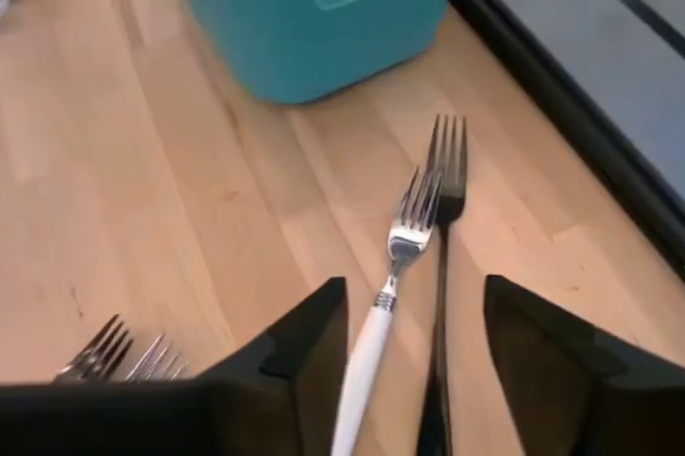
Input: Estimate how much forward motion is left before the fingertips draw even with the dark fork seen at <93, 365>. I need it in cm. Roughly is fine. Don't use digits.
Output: Eight centimetres.
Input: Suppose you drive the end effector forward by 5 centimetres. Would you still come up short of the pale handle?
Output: Yes.
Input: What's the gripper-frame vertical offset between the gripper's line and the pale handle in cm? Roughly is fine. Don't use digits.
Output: Down by eight centimetres.
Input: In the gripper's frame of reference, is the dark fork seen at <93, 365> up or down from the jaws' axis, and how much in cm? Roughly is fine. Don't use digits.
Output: Down by nine centimetres.
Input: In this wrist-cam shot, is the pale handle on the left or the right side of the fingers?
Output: Left.
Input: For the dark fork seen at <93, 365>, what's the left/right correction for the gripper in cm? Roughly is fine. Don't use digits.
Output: Left by sixteen centimetres.
